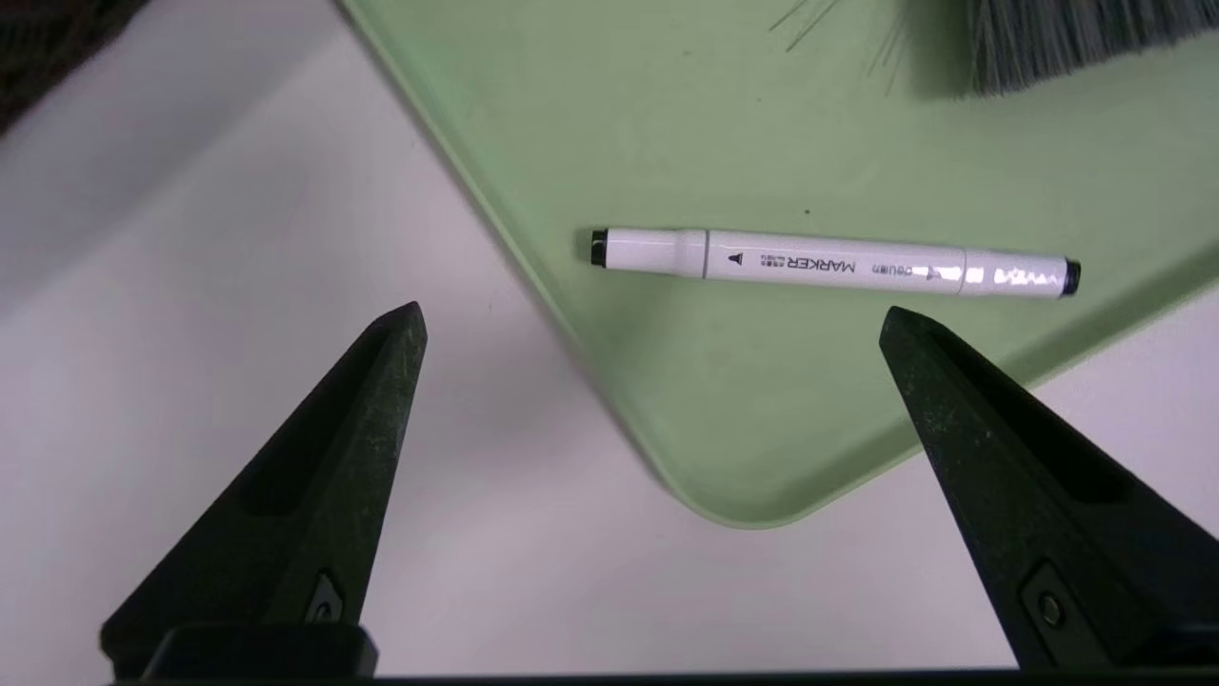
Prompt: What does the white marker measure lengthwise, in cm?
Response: 15.1 centimeters

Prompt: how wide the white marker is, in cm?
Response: 1.5 centimeters

